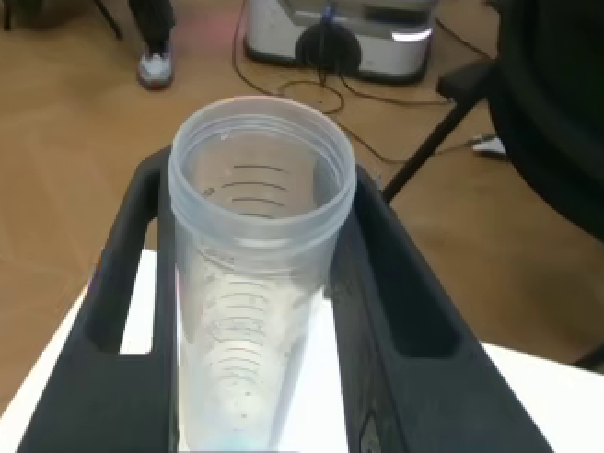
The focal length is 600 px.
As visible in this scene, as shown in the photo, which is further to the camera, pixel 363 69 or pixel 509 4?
pixel 363 69

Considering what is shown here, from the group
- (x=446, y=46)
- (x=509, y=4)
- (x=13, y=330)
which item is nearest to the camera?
(x=509, y=4)

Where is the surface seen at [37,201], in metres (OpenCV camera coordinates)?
(-0.657, -0.060, 1.394)

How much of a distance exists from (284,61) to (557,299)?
1.039 m

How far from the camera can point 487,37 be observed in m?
2.137

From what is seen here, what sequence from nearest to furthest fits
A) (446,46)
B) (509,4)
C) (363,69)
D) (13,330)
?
1. (509,4)
2. (13,330)
3. (363,69)
4. (446,46)

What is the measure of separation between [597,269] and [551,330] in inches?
9.18

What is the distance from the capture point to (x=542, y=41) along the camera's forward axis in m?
0.963

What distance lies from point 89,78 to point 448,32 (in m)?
1.236

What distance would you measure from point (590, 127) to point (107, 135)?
1.168 meters

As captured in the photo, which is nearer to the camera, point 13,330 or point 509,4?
point 509,4

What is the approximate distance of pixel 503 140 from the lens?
106.0 cm

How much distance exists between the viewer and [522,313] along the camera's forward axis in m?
1.332

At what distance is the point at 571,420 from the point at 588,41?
65.0 cm

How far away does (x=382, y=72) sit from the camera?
1.853 metres

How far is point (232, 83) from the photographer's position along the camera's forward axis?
1820 mm

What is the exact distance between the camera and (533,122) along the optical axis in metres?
0.998

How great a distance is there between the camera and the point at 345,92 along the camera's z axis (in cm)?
184.3

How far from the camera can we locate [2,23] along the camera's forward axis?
1966mm

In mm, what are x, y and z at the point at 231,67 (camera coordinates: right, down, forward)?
(-229, -510, 1876)

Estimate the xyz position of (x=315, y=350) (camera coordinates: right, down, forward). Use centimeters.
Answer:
(0.6, 7.5, 37.2)

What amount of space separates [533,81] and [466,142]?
2.498 ft
